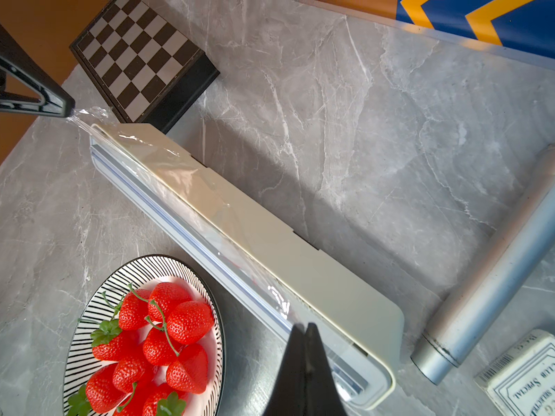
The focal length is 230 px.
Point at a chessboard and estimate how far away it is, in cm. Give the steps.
Pixel: (150, 72)
Edge pixels: (107, 101), (174, 27)
Size in pixels = √((174 - 107)² + (101 - 27)²) = 100 px
Real size ≈ 15.8 cm
Distance = focal length · real size / size in pixels = 230 · 15.8 / 100 = 36.3 cm
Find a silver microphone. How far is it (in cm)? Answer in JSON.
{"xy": [502, 275], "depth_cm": 18.2}
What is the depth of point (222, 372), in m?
0.21
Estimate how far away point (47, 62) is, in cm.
49.7
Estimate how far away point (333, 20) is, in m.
0.34
